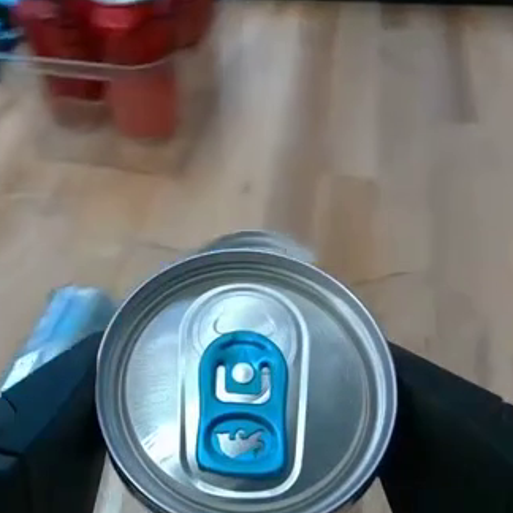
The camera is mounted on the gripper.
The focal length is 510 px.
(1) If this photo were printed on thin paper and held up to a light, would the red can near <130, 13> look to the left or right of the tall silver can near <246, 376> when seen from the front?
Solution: Left
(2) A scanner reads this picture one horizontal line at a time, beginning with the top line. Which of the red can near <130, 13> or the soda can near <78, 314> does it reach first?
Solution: The red can
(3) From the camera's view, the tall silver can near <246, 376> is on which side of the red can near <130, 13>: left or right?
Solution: Right
